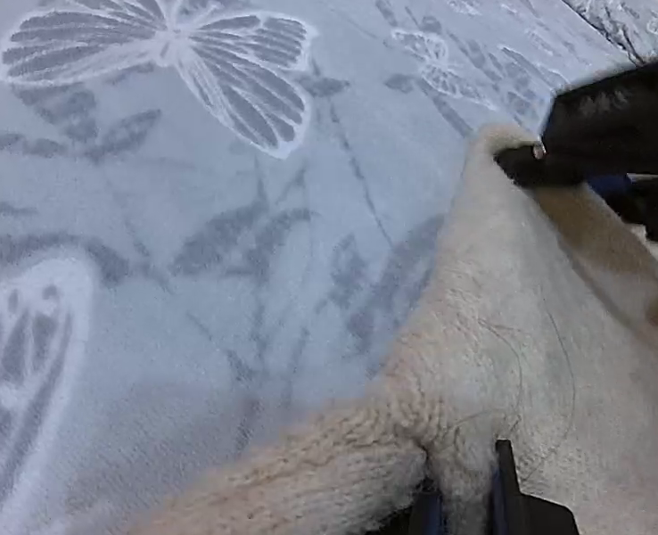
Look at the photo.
Q1. Between pixel x=136, y=196 and pixel x=76, y=279, which is nearer the lens? Use a full sentence.
A1. Measured from the camera, the closer of pixel x=76, y=279 and pixel x=136, y=196 is pixel x=76, y=279.

Q2. Nearer to camera: pixel x=312, y=440, or pixel x=489, y=318? Use a full sentence.
A2. Of the two, pixel x=312, y=440 and pixel x=489, y=318, the one nearest the camera is pixel x=312, y=440.

Q3. Can you tell how far pixel x=102, y=233 is from the camera? Use a full sentence.
A3. In this image, the depth of pixel x=102, y=233 is roughly 4.5 in.

Q4. I'd like the distance from the camera to pixel x=536, y=49. Use a full sentence.
A4. The z-distance from the camera to pixel x=536, y=49 is 19.0 in.

Q5. How far back from the lens is pixel x=352, y=245? Use a full sentence.
A5. The distance between the lens and pixel x=352, y=245 is 5.9 in.

Q6. Between pixel x=352, y=245 and pixel x=312, y=440, what's the distance? Use a full sentence.
A6. Pixel x=352, y=245 and pixel x=312, y=440 are 2.7 in apart.

